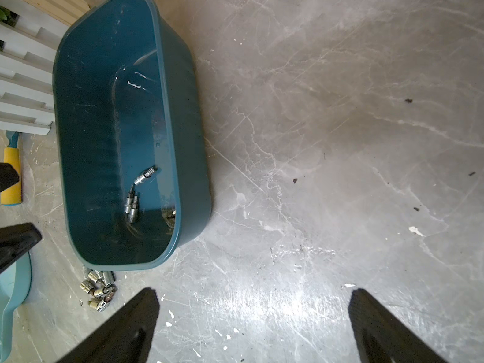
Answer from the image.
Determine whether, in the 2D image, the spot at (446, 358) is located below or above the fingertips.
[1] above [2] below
2

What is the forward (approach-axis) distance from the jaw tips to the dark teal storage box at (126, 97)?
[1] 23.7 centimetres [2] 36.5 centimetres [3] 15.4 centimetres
1

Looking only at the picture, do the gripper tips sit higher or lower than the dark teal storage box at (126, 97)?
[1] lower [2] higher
1

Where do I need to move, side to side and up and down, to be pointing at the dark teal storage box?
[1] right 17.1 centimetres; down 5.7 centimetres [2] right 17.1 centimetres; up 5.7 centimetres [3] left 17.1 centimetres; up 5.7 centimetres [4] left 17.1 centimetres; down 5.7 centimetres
3

